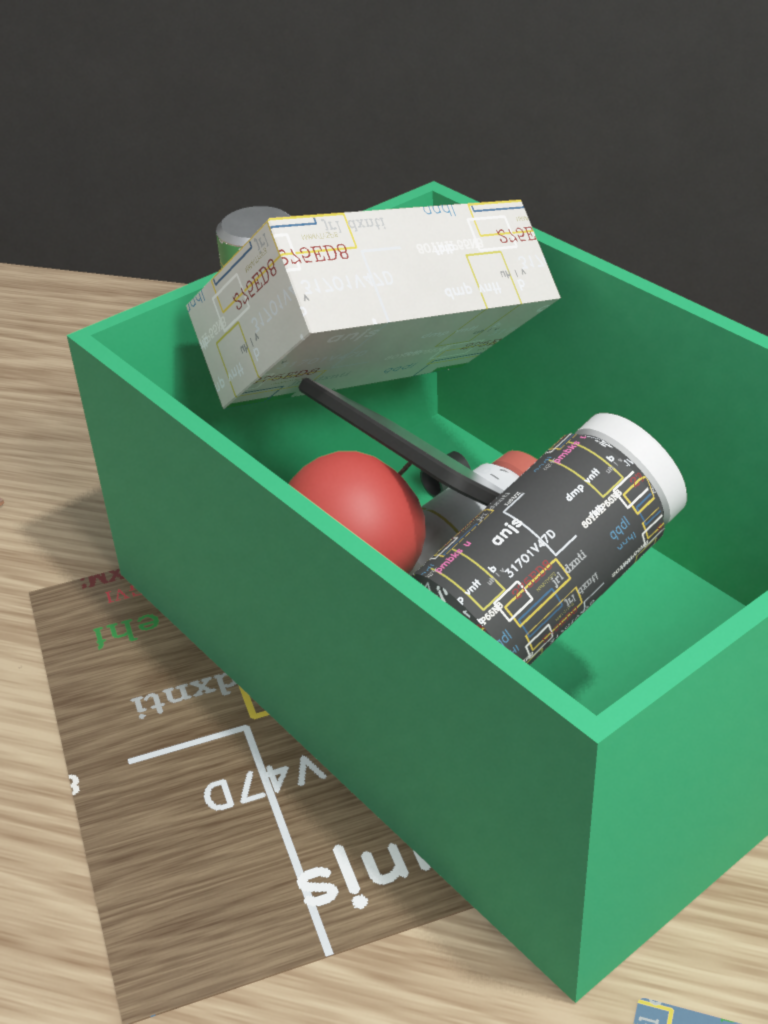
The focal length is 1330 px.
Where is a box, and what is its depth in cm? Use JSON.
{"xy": [368, 297], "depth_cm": 65.9}
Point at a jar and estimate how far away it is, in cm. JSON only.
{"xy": [559, 535], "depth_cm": 57.0}
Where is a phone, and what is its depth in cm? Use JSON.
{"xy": [404, 444], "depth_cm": 62.7}
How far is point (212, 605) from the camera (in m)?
0.71
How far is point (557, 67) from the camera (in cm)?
109.1
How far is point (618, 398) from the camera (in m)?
0.77
